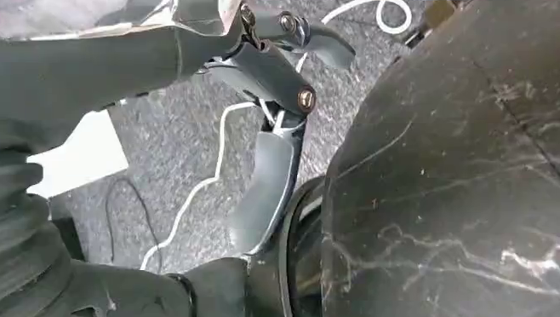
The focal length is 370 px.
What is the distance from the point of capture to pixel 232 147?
0.80 m

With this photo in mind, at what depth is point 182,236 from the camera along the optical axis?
950mm

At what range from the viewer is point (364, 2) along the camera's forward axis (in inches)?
24.58

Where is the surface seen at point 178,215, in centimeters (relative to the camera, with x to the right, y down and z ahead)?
(-25.9, 14.4, 95.0)

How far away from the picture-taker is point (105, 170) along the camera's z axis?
1038 mm

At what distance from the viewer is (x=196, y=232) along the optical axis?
91.2 cm

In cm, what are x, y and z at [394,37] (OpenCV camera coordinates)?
(19.4, -20.4, 60.4)

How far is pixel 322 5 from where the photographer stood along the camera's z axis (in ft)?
2.19

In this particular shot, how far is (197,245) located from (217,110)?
34.2cm

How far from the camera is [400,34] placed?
23.33 inches

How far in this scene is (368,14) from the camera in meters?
0.62

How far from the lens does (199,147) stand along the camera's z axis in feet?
2.84

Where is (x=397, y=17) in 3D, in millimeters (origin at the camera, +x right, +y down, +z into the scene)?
(197, -237, 597)
